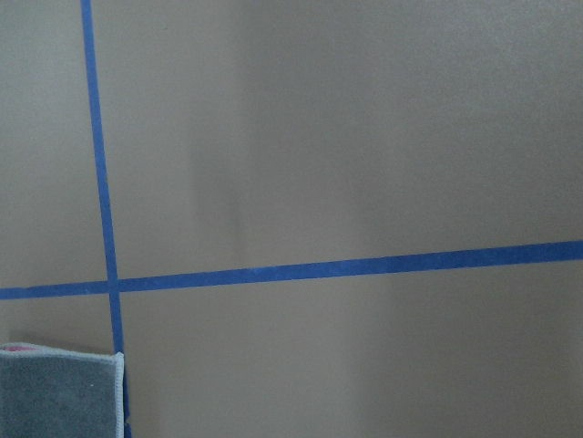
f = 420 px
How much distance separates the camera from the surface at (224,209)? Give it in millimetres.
Around 298 millimetres.
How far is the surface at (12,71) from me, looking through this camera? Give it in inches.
Around 14.7 inches.
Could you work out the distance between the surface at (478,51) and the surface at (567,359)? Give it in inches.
Around 7.0 inches.
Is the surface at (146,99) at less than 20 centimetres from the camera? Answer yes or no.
No.
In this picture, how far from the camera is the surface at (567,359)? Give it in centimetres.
Around 22.5 centimetres.
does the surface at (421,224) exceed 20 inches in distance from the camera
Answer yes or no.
No.
